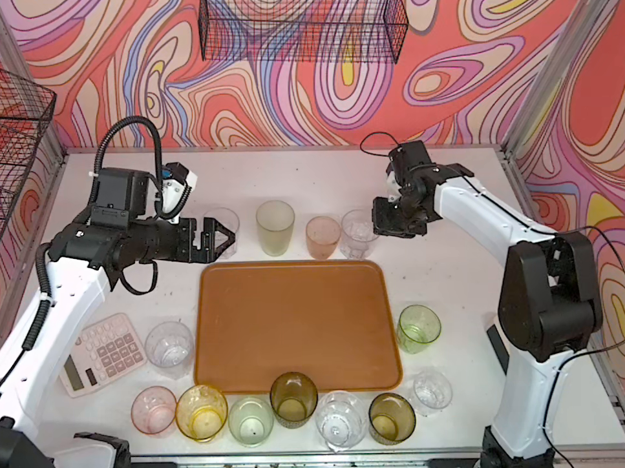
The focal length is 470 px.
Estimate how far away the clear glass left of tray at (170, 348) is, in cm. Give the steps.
True size ~ 9.7 cm
Opposite edges: (152, 367), (188, 330)
Apparent size = sqrt((188 - 152)**2 + (367 - 330)**2) = 52 px
Depth = focal length * true size / apparent size = 470 * 9.7 / 52 = 87.7 cm
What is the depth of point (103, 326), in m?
0.907
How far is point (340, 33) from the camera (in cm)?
103.7
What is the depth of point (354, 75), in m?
1.114
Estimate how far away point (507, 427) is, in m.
0.646
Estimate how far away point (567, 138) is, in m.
1.047
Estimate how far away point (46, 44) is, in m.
1.025
